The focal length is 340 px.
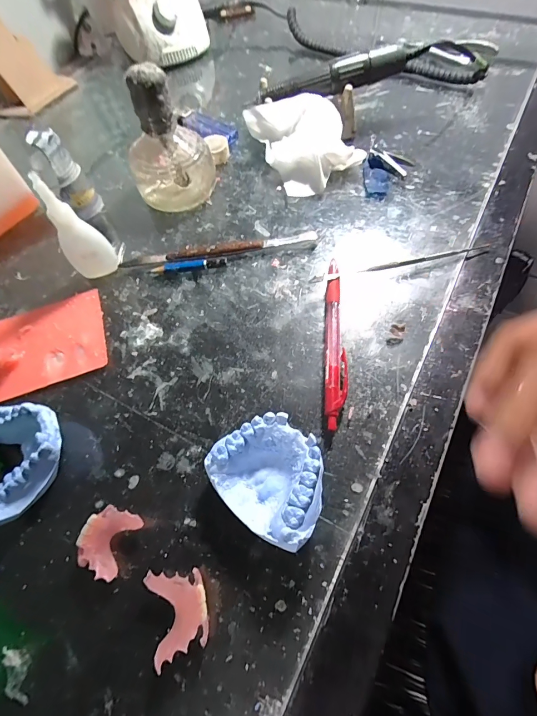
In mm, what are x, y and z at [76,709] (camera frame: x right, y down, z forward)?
(-95, 174, 173)

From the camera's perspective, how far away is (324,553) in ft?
0.64

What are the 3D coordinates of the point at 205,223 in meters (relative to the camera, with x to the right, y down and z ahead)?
(-0.059, -0.127, 0.327)

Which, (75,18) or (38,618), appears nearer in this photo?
(38,618)

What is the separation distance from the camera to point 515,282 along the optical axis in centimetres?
84.9

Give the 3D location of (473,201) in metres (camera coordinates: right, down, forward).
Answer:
(0.187, -0.143, 0.307)

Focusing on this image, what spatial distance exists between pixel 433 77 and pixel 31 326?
501 mm

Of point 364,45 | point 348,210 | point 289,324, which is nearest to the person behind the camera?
point 289,324

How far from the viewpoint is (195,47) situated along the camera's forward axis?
470mm

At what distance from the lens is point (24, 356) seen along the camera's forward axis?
0.27m

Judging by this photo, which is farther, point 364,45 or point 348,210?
point 364,45

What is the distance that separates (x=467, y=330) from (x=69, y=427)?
0.969 ft

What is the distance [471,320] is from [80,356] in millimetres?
298

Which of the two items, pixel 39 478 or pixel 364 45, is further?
pixel 364 45

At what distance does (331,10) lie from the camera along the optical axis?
511 mm

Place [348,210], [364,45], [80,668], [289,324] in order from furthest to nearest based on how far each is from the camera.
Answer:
[364,45]
[348,210]
[289,324]
[80,668]

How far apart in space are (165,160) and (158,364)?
0.18m

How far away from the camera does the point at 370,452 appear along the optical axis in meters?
0.22

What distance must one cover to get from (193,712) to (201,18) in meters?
0.70

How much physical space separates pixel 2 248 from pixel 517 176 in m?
0.50

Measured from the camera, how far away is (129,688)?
0.17 m

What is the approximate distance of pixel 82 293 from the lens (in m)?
0.29

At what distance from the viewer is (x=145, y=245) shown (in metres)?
0.32
